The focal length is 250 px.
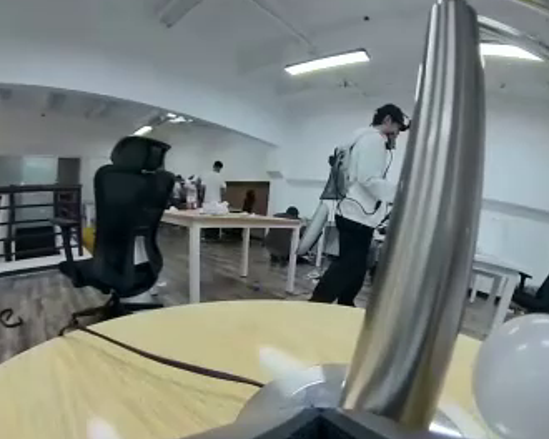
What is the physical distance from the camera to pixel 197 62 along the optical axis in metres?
3.900

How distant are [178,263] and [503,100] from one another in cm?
521.4

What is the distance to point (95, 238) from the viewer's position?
1248mm

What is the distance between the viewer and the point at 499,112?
2.830 metres

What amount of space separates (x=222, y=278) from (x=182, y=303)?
0.840 m

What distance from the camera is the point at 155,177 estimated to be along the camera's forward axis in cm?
136.5

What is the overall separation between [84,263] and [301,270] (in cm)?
277.9

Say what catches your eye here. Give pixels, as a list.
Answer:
- lamp stem [423,220]

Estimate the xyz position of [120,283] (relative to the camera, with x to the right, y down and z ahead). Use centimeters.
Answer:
(-84.7, 30.8, 127.0)

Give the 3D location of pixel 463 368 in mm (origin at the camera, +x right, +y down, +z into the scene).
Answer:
(207, 156, 194)

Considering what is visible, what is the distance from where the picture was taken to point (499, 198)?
9.253 feet

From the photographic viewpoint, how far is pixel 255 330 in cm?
28.0

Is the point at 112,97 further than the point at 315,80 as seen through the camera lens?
No

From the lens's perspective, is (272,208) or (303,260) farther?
(272,208)

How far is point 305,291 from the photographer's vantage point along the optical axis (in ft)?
8.662

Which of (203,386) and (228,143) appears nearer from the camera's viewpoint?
(203,386)

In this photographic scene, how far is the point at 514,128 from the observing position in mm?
2680

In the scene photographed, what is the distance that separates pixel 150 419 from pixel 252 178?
6.082m
